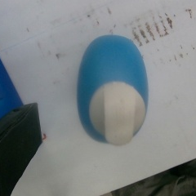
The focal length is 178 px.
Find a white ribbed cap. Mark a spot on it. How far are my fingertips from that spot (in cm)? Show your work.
Where the fingertips would meet: pixel (118, 110), depth ≈ 11.4 cm
White ribbed cap: pixel (116, 111), depth ≈ 9.5 cm
Ahead = object depth − fingertip depth = 9.5 − 11.4 = -1.9 cm
Right of the fingertips ≈ -0.2 cm
Down from the fingertips ≈ 0.0 cm
Straight-line distance = √(ahead² + right² + down²) = √((-1.9)² + (-0.2)² + 0.0²) = 1.9 cm
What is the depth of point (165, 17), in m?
0.271
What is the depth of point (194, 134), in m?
0.311
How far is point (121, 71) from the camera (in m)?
0.110
